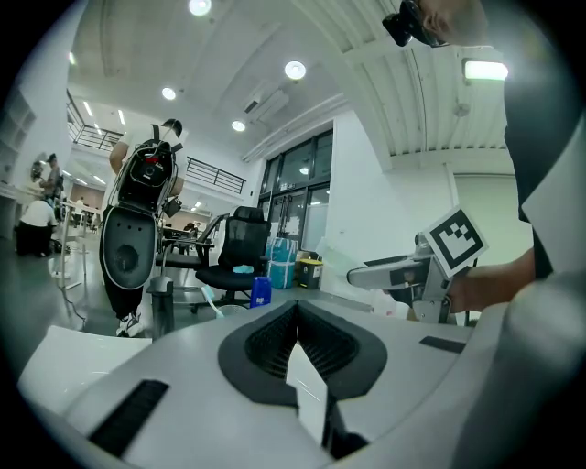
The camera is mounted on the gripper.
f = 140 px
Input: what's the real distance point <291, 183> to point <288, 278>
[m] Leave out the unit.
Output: 3.00
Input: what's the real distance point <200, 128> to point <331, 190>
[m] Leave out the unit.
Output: 5.10
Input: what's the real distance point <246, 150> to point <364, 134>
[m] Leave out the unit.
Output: 4.59
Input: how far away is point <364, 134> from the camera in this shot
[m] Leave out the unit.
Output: 2.43
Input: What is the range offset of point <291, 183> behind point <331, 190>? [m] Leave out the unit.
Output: 1.35
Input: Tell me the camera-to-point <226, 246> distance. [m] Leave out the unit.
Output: 1.35
